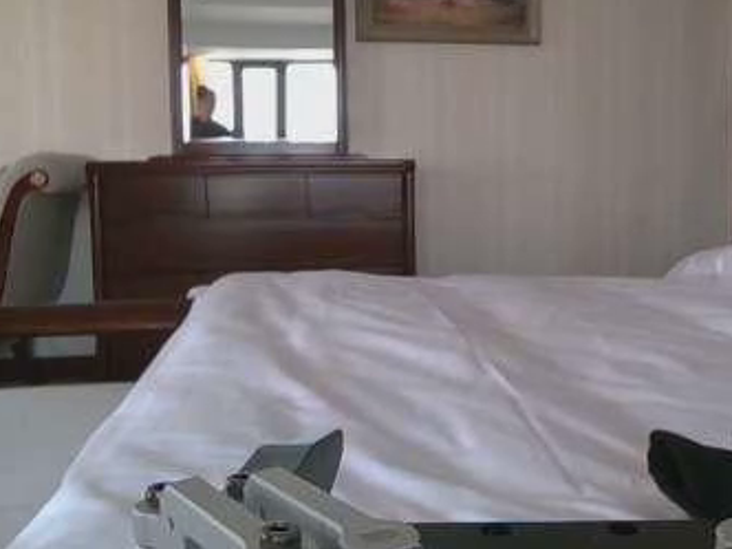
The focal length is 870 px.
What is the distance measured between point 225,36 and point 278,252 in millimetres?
977

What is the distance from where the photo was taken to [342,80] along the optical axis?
3657 mm

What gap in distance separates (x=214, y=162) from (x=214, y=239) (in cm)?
28.2

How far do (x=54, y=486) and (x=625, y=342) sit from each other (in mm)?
742

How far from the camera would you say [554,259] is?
388.3cm

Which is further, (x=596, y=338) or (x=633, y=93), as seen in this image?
(x=633, y=93)

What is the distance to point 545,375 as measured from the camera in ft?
3.028

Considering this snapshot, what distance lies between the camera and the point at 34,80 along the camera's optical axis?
11.994 ft

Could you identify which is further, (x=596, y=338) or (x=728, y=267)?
(x=728, y=267)

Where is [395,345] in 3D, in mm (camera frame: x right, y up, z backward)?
(40, -88, -1099)

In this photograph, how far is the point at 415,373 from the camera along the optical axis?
0.960m

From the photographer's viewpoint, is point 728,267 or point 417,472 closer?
point 417,472

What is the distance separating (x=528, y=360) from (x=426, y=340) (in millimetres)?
144

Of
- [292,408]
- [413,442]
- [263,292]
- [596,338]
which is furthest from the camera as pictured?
[263,292]

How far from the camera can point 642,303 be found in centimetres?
143.5

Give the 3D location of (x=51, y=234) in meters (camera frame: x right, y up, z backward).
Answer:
(-1.088, 0.142, -3.242)

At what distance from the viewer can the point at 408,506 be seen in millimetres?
606

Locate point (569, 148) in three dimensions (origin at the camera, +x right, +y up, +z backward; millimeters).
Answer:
(922, 567, -3832)

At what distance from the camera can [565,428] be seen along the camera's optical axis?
739 mm

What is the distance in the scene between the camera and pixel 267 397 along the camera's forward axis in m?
0.878

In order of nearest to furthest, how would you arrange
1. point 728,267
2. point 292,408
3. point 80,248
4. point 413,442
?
point 413,442 → point 292,408 → point 728,267 → point 80,248

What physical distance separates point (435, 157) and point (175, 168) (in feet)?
3.707

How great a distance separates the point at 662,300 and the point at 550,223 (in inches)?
97.05
